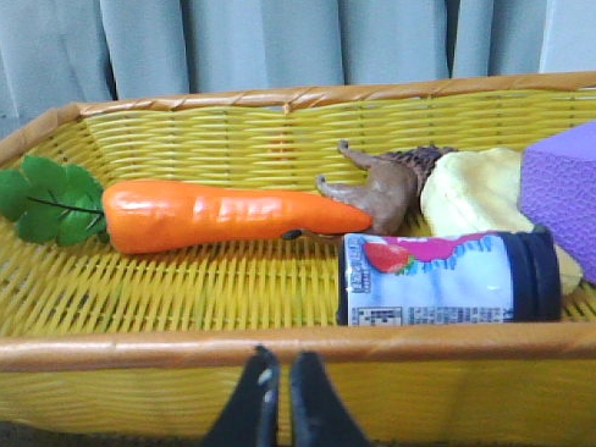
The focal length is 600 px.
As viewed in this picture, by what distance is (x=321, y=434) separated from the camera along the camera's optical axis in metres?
0.082

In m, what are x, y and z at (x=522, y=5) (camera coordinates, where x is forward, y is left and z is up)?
(0.566, -0.206, 0.200)

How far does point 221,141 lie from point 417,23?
0.923 ft

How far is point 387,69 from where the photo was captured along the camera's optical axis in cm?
60.7

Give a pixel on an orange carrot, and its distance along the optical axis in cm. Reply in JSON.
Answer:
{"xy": [225, 214], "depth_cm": 30.9}

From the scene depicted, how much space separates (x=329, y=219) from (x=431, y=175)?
6.6 centimetres

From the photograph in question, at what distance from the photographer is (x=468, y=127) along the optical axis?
1.292 feet

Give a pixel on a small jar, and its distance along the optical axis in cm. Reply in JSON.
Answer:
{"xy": [450, 275], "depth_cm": 23.1}

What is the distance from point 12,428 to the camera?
22.1cm

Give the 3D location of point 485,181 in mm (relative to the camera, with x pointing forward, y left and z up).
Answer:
(320, -99, 22)

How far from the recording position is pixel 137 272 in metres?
0.309

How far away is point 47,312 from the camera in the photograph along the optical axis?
270 mm

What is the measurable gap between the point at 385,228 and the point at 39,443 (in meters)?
0.196

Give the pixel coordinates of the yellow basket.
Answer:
(249, 348)

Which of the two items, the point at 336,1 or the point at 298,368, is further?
the point at 336,1

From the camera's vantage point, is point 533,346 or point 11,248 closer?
point 533,346

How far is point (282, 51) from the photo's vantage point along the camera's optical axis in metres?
0.591

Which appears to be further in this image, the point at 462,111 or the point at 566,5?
the point at 566,5

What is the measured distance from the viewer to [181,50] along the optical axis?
0.608 meters

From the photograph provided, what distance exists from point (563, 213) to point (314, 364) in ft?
0.742
